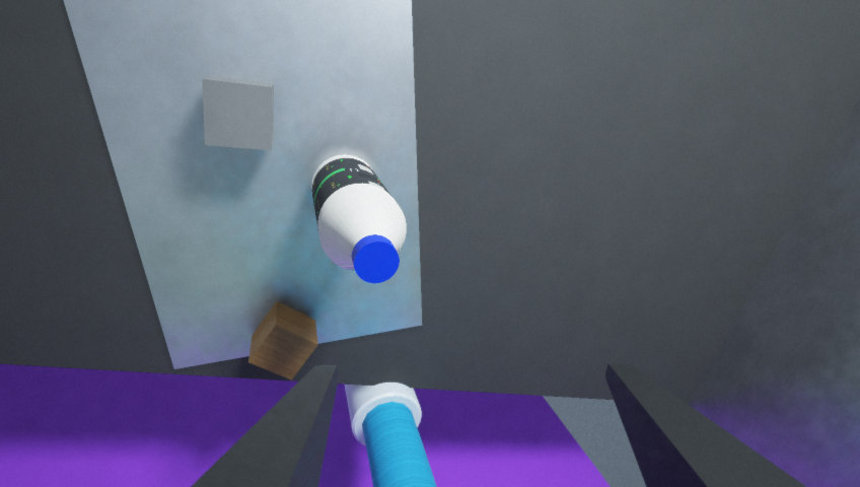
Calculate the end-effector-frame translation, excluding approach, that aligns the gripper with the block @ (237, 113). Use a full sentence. For the TCP to aim directly at the block @ (237, 113), the required in-plane correction is 16.4 centimetres left and 1.1 centimetres up.
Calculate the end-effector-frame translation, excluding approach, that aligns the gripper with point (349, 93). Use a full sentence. For the TCP to aim directly at point (349, 93), the required in-plane correction is 8.5 centimetres left and 1.7 centimetres up.
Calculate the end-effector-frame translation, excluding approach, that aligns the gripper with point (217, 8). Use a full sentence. For the TCP to aim directly at point (217, 8), the required in-plane correction is 18.6 centimetres left and 8.8 centimetres up.
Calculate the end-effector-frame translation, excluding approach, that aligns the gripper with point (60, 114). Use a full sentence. For the TCP to aim directly at point (60, 114), the required in-plane correction is 31.7 centimetres left and 0.8 centimetres up.
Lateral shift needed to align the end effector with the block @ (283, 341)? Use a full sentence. The arm's lateral step to align the jaws with the block @ (283, 341) is 15.6 centimetres left.
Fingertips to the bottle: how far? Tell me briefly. Measured from the fingertips, the bottle is 22.6 centimetres away.
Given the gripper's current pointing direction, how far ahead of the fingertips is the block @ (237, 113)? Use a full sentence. The fingertips would draw level with the block @ (237, 113) after a forward move of 29.5 centimetres.
